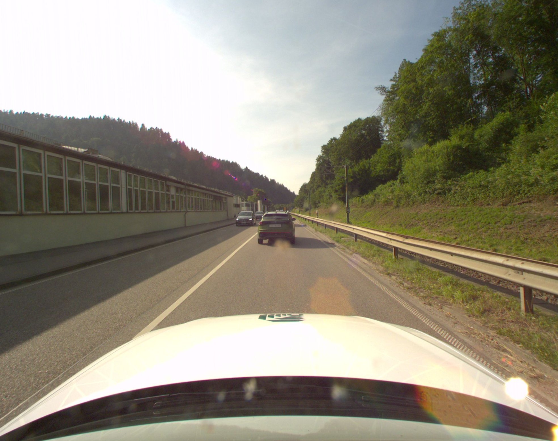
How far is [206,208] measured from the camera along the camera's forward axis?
33314 millimetres

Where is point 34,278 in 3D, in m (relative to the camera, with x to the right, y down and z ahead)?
(-5.63, 1.31, 6.34)

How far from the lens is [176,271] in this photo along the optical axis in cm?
712

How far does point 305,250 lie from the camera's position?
35.2 ft

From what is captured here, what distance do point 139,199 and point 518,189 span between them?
2351 cm

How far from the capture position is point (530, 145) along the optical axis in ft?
70.3

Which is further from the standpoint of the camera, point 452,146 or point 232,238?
point 452,146

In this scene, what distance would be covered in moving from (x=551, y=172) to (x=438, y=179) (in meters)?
12.4

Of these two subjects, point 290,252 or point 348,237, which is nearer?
point 290,252

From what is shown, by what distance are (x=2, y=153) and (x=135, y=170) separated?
7.66 meters

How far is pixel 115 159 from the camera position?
1556 centimetres

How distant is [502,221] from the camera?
14.7m

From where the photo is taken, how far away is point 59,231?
36.6 ft

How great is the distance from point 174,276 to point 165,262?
213 centimetres

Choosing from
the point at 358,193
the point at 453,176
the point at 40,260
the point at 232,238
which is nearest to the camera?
the point at 40,260

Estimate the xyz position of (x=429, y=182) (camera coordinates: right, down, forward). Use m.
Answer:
(14.77, -3.67, 26.98)

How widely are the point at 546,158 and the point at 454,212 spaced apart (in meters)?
6.43

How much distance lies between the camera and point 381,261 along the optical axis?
7578 millimetres

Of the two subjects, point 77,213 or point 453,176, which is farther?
point 453,176

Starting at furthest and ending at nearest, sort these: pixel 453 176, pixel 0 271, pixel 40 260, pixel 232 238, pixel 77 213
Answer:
pixel 453 176, pixel 232 238, pixel 77 213, pixel 40 260, pixel 0 271

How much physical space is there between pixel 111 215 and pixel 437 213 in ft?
74.6

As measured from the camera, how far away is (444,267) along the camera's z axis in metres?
7.10

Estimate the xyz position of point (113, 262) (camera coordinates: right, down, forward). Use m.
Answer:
(-5.03, 1.27, 8.38)
